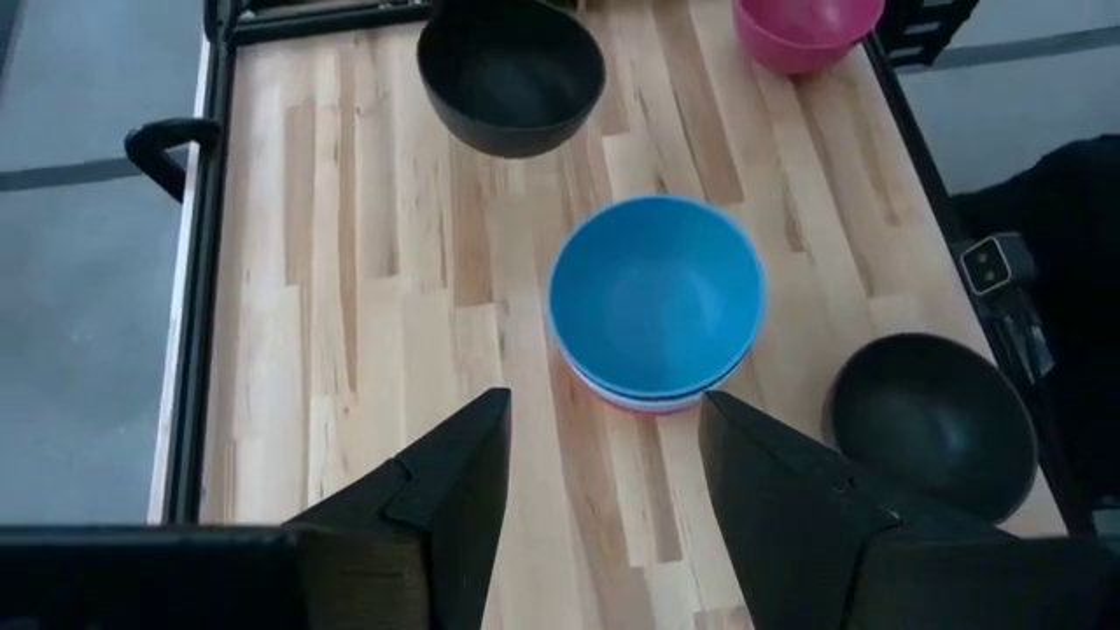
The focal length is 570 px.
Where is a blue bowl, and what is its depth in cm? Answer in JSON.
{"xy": [655, 282], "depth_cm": 44.8}
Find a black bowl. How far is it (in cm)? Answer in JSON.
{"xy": [928, 413], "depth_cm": 47.3}
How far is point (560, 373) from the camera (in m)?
0.525
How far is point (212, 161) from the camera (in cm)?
60.4
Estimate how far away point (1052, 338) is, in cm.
80.6
